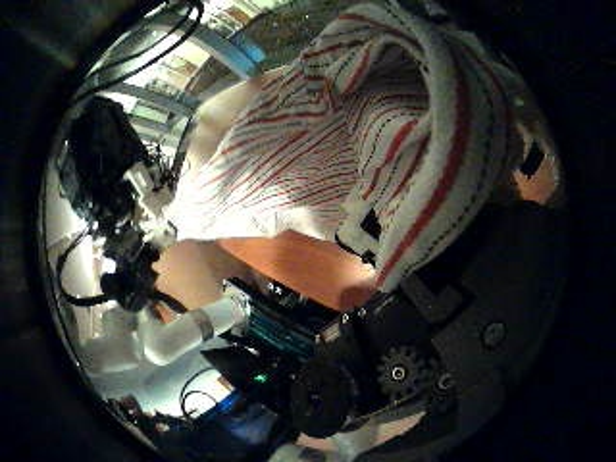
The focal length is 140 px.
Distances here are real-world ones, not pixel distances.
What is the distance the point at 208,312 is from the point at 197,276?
2.02 m

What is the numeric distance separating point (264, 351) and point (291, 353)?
0.11 m

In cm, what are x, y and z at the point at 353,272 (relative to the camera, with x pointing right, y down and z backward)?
(8.5, 7.6, -23.2)

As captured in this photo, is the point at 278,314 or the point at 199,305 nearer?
the point at 278,314

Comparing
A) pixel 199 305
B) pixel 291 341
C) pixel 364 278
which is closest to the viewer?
pixel 364 278

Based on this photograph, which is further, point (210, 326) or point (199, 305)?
point (199, 305)

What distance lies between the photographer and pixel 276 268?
0.30 metres

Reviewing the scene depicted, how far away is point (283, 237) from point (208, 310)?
0.31 meters

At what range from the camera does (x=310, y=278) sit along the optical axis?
264 millimetres

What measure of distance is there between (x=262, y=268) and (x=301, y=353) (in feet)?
0.91

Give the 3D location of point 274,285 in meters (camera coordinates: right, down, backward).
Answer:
(-0.088, 0.180, -0.423)

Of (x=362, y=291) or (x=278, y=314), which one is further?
(x=278, y=314)

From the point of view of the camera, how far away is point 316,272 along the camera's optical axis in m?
0.26

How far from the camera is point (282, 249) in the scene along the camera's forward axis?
292mm

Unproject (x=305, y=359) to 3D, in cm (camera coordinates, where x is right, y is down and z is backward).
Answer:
(0.6, 37.5, -32.2)

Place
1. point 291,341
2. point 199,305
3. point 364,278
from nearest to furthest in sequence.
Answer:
point 364,278
point 291,341
point 199,305

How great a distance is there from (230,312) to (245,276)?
3.417ft

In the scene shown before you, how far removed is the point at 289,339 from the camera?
1.129ft

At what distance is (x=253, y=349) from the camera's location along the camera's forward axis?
404 mm

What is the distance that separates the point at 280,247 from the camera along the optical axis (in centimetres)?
29.4

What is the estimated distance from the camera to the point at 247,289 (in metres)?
0.42

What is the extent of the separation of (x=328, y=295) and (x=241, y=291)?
0.29 m

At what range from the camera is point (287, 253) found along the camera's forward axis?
286mm
